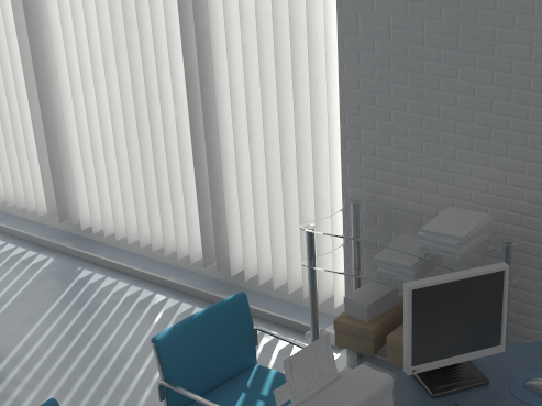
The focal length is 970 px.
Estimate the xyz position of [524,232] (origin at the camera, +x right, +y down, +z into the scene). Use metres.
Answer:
(1.09, 0.12, 4.10)

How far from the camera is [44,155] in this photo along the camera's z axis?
20.3 ft

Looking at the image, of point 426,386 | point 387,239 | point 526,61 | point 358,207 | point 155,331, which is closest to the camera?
point 426,386

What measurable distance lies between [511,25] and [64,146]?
3.13 meters

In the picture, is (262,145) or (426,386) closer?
(426,386)

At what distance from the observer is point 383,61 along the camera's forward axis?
429 cm

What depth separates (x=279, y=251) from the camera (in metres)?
5.22

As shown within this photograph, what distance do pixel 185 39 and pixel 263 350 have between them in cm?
163

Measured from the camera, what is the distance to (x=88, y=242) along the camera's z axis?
637 centimetres

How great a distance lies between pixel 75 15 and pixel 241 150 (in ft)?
4.08

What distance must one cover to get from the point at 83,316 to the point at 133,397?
3.02 ft

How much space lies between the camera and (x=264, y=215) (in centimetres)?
521

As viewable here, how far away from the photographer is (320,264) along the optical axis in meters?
4.34

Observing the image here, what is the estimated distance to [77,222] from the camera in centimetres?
624

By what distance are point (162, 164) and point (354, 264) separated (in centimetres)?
165

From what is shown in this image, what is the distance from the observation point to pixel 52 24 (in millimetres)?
5689

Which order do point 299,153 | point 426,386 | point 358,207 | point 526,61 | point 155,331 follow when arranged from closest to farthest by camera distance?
point 426,386 → point 526,61 → point 358,207 → point 299,153 → point 155,331

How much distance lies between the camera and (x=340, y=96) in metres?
4.50

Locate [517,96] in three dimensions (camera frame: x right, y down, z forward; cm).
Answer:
(100, -44, 392)

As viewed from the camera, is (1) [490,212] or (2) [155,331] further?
(2) [155,331]

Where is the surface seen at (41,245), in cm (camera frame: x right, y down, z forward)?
(-144, 28, 636)

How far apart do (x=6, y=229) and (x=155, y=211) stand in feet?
4.36

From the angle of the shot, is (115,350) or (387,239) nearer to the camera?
(387,239)
